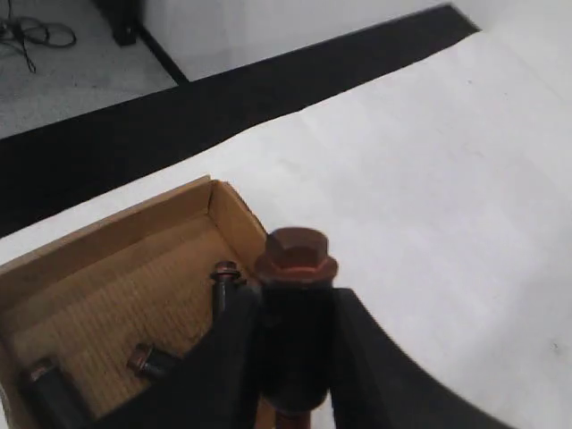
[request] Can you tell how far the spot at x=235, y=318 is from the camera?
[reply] 9.6 cm or so.
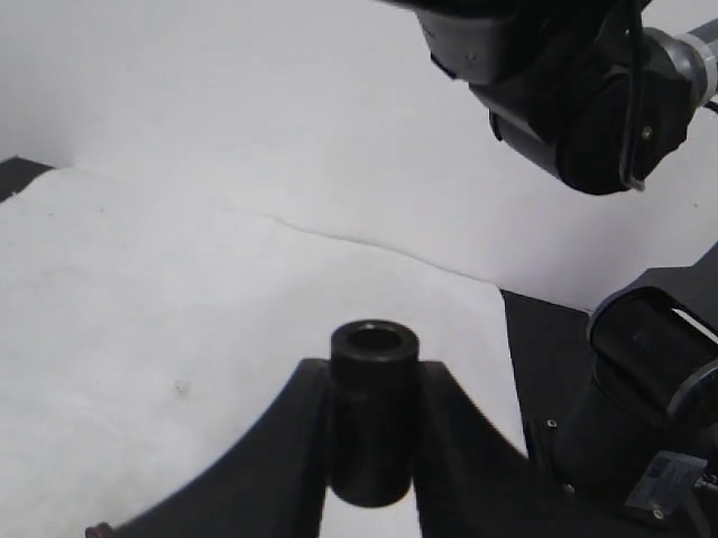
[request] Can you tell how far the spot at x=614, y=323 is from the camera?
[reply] 41.2 cm or so.
